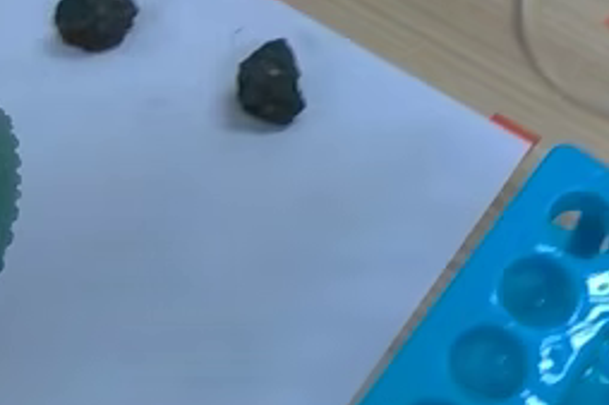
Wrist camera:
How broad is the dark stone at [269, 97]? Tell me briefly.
Roughly 0.8 in.

